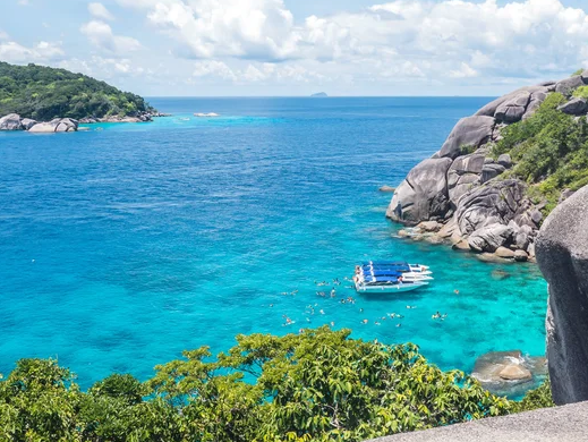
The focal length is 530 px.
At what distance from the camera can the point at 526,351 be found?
3467 centimetres

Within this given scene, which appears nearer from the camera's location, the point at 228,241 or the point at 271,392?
the point at 271,392

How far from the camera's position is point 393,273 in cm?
4519

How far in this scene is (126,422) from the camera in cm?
1452

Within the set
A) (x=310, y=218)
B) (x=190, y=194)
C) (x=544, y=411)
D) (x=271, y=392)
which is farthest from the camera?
(x=190, y=194)

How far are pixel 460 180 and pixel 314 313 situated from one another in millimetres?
28567

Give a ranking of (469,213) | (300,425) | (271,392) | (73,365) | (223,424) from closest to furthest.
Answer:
(300,425)
(223,424)
(271,392)
(73,365)
(469,213)

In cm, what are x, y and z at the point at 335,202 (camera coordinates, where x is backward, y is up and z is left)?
(-7276, 259, -581)

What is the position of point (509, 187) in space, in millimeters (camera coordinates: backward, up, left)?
(-53533, 3432, -22146)

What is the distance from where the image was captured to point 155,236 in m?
59.1

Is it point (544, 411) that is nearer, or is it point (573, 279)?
point (544, 411)

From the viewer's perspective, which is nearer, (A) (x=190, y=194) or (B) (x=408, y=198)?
(B) (x=408, y=198)

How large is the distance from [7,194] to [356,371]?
257 ft

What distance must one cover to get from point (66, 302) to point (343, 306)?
22578mm

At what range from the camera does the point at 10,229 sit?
61.7m

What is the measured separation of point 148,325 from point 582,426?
114 feet

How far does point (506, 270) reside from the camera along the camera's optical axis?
47.5 metres

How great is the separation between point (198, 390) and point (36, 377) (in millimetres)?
5525

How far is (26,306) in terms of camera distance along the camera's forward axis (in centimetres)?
4289

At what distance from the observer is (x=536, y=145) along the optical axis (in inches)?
2209

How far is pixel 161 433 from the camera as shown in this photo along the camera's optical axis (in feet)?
48.6

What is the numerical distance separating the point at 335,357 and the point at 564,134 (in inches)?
2055

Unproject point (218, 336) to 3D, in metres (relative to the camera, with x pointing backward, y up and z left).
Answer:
(-37.64, -8.13, 5.36)
